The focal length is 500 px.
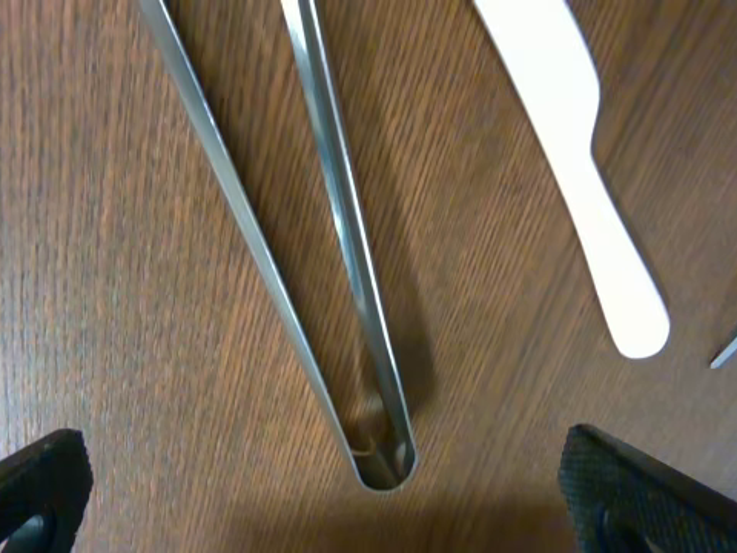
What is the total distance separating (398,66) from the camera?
0.423 ft

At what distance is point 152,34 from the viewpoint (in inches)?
4.17

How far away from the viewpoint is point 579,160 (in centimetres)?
16.0

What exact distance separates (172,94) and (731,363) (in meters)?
0.257

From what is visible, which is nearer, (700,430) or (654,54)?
(654,54)

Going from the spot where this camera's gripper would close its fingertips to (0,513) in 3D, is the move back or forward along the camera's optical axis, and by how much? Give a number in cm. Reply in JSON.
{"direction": "back", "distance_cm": 2.8}

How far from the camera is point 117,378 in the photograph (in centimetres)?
13.4

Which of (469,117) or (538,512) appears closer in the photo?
(469,117)

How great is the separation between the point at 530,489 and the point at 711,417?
3.97 inches

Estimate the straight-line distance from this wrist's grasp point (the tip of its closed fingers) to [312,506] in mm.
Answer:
100

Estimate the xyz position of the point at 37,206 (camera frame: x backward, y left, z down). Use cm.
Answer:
(-11.1, 7.8, -1.6)

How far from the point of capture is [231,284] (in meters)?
0.136

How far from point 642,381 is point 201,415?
0.593ft

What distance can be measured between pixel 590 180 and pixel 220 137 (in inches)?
4.57

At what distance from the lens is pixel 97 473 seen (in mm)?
144

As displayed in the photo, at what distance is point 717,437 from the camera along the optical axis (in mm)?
259

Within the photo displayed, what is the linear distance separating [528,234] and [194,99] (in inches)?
4.32

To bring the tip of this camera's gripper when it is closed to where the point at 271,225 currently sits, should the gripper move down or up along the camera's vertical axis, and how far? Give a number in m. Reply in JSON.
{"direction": "up", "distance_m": 0.048}

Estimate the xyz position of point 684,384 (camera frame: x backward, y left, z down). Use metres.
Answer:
(-0.231, -0.139, 0.048)

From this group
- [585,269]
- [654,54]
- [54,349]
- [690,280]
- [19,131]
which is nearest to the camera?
[19,131]

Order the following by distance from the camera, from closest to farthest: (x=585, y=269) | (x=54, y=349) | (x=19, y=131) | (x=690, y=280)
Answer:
(x=19, y=131) < (x=54, y=349) < (x=585, y=269) < (x=690, y=280)

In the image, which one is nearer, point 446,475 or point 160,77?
point 160,77

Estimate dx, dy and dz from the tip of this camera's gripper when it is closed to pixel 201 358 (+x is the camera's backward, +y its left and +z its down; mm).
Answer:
(-47, 40, -10)

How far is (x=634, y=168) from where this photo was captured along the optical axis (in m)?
0.171

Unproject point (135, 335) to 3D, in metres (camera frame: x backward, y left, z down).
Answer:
(-0.131, 0.064, 0.016)

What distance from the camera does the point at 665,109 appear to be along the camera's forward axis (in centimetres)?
16.6

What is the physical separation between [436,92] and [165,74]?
69 millimetres
